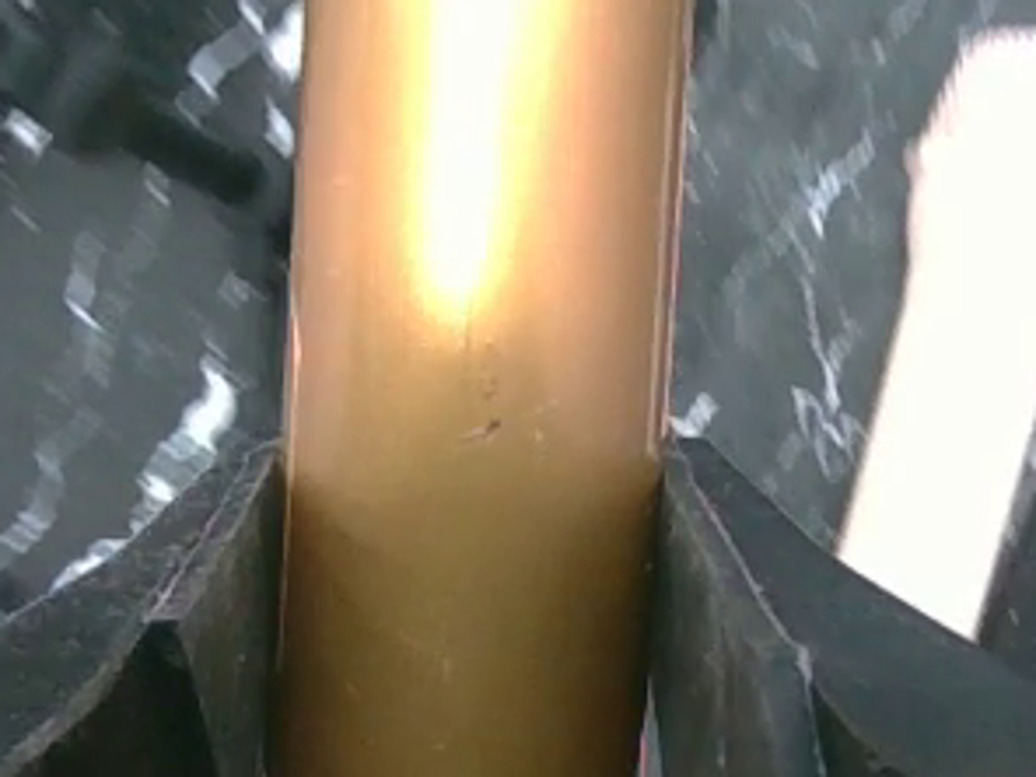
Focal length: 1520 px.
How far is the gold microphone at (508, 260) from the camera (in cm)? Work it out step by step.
Physical size ≈ 3.1 cm
Opposite edges: (294, 251), (668, 267)
Size in the image = √((668 − 294)² + (267 − 251)²) = 374 px
Depth = focal length × physical size ÷ size in the image = 1520 × 3.1 ÷ 374 = 12.6 cm
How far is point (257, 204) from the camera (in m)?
0.402
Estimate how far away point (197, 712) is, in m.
0.092
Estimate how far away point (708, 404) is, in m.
0.383
